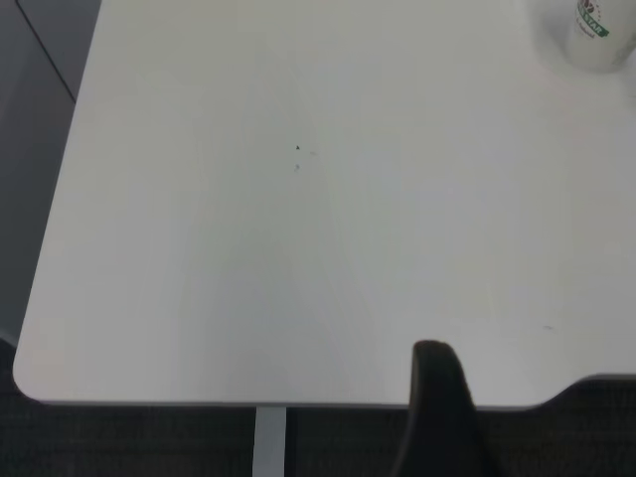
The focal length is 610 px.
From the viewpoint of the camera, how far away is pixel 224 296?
1.677 ft

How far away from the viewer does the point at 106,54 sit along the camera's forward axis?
636 millimetres

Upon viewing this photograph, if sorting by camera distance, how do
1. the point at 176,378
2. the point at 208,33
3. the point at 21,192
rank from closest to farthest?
the point at 176,378 < the point at 208,33 < the point at 21,192

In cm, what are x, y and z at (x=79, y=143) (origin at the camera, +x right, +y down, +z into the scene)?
(-23.5, -9.8, 58.8)

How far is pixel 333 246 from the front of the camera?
1.726ft

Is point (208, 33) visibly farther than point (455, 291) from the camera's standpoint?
Yes

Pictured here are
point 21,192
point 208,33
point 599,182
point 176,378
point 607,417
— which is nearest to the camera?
point 176,378

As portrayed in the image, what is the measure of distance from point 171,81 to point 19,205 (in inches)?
19.56

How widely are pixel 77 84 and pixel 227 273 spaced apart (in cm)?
71.7

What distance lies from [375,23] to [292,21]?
86 mm

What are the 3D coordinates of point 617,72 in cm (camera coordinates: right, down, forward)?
(28.1, -16.7, 59.1)

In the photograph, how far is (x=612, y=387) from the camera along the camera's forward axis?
1276 millimetres

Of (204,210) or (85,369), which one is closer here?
(85,369)

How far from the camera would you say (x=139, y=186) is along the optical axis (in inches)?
22.17

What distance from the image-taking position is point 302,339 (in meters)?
0.49

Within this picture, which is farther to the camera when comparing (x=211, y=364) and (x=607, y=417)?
(x=607, y=417)

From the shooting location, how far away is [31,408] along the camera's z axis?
52.19 inches

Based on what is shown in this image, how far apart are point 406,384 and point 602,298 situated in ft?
0.57

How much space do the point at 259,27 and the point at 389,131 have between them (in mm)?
189

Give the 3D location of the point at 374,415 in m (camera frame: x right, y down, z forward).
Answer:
(0.102, 0.353, 1.265)

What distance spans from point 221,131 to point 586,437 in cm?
103.0

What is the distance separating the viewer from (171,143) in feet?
1.91

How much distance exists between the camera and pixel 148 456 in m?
1.27
